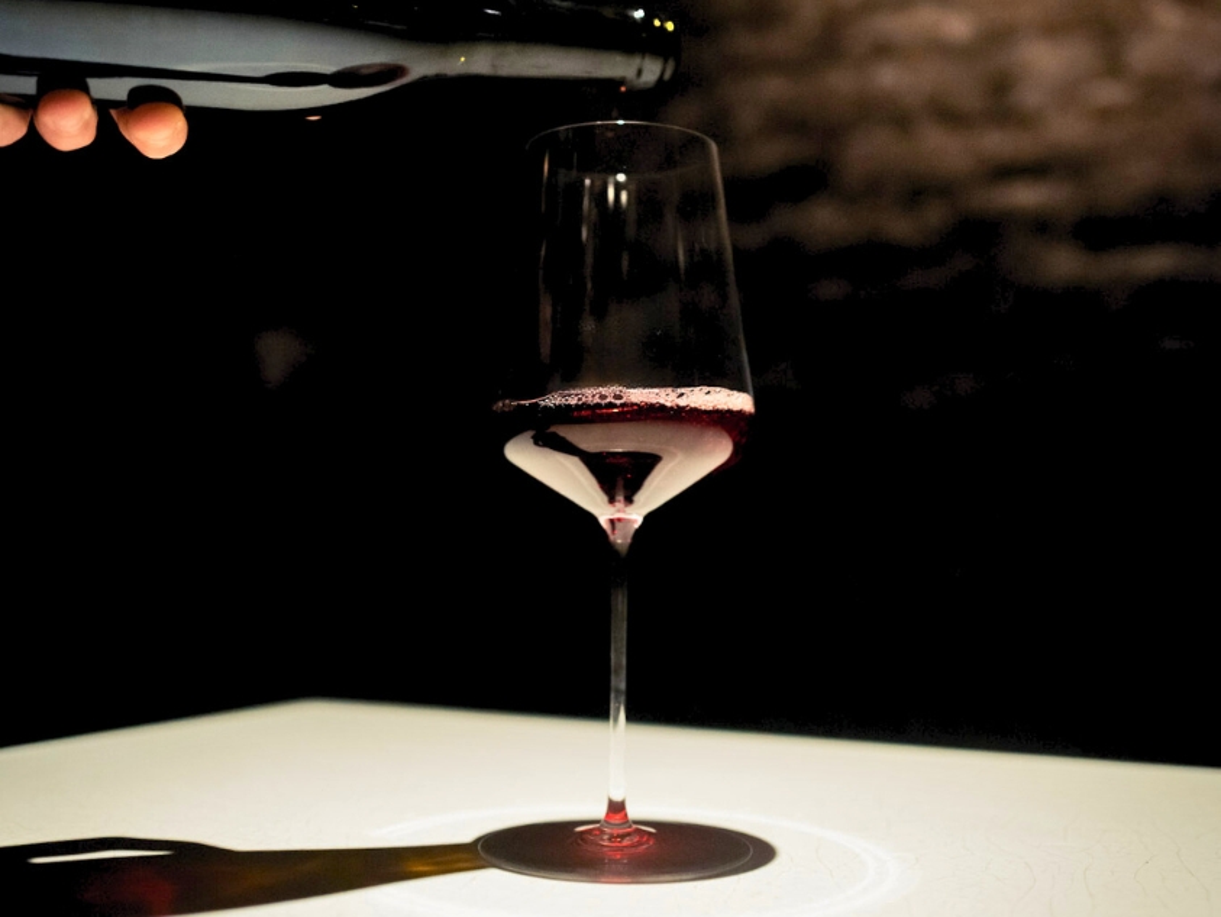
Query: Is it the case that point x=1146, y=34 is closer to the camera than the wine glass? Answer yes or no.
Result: no
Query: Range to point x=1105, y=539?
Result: 29.4in
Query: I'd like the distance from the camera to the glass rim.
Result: 20.5in
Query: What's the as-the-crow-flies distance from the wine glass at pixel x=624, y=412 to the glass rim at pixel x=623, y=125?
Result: 3.5in
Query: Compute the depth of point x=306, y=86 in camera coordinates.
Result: 28.2in
